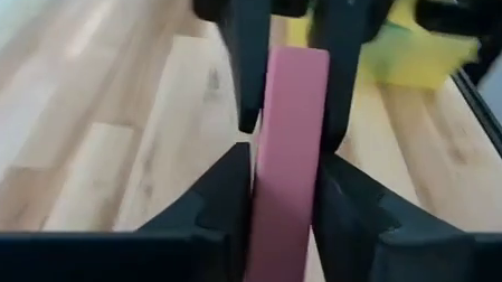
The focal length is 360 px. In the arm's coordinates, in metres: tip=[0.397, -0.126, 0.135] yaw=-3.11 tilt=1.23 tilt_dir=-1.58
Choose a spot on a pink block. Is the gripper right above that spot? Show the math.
Pink block: pixel (295, 88)
Spot straight below the gripper: (280, 161)
Offset right in the picture ≈ -0.002 m
Offset up in the picture ≈ -0.004 m
Picture right, in the arm's axes = (cos(yaw), sin(yaw)) = (cos(-3.11), sin(-3.11)) = (-1.000, -0.032)
Picture up, in the arm's axes = (-sin(yaw), cos(yaw)) = (0.032, -1.000)
Move = offset right × picture right + offset up × picture up = -0.002 × (-1.000, -0.032) + (-0.004) × (0.032, -1.000) = (0.002, 0.004) m
Target = tip + move = (0.397, -0.126) + (0.002, 0.004) = (0.399, -0.122) m
Distance to move = √(0.002² + 0.004²) = 0.004 m
Lined up (within 0.02 m)? 0.004 < 0.02, so yes
